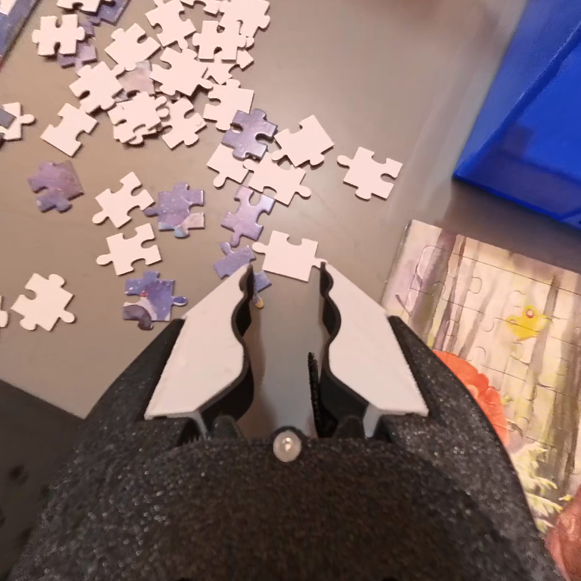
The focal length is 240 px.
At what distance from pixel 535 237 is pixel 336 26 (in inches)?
8.04

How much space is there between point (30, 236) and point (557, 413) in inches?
14.07

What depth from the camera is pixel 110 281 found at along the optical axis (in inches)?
6.44

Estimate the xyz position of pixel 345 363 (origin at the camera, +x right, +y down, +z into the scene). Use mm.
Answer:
(17, 22, 75)

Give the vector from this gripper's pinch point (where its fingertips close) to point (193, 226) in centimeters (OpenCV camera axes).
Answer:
(-6.5, -2.8, 1.2)

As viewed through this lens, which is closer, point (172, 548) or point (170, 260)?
point (172, 548)

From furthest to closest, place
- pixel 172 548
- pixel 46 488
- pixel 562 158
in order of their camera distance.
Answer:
pixel 46 488
pixel 562 158
pixel 172 548

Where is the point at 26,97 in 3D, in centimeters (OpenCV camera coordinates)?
(-19.3, -14.2, 17.9)

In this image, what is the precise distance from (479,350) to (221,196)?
19.5cm

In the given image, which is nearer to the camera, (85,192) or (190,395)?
(190,395)

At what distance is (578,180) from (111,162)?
0.269 meters

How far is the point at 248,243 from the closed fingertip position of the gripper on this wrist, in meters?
0.034

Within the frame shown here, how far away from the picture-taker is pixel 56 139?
0.569 feet

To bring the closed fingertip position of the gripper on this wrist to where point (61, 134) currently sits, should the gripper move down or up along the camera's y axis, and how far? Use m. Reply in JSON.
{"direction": "up", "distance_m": 0.096}

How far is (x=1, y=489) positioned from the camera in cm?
13.0

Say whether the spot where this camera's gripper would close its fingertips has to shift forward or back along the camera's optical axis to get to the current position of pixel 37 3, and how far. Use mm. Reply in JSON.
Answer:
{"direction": "forward", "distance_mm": 34}

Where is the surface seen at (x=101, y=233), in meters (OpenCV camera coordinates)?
(-0.129, -0.039, 0.167)

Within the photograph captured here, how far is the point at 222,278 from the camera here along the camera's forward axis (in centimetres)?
16.2

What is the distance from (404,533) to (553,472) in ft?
0.593

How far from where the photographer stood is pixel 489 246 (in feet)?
0.519

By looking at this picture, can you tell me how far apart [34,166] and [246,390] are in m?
0.228

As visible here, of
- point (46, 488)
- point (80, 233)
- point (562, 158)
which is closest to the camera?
point (562, 158)

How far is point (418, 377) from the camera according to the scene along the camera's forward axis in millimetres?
70

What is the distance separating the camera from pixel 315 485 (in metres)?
0.046

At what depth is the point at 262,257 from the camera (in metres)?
0.163

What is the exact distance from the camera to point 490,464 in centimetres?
5.2

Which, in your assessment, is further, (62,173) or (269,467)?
(62,173)
